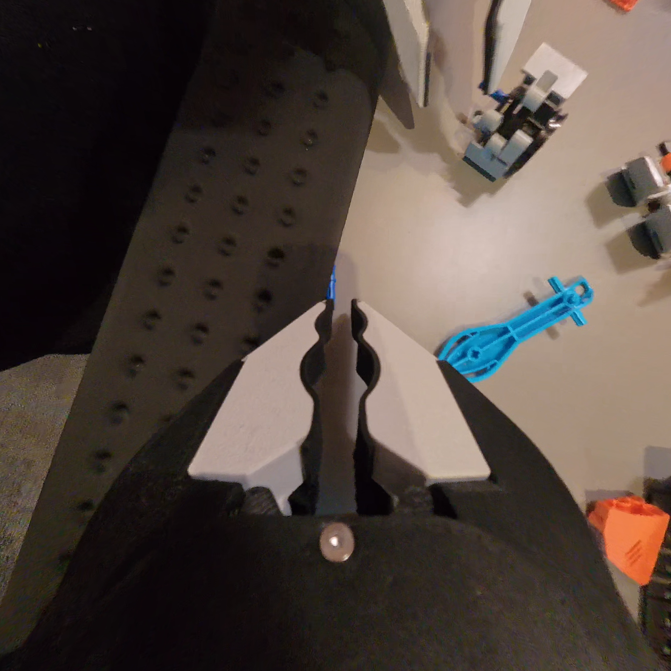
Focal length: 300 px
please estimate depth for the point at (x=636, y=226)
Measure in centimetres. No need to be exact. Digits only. 17
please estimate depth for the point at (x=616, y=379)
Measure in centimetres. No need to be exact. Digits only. 16
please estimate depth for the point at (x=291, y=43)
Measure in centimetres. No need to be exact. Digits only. 16
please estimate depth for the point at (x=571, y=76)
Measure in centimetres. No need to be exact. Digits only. 13
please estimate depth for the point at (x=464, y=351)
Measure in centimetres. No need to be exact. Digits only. 15
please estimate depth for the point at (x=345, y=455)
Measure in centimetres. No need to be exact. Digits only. 15
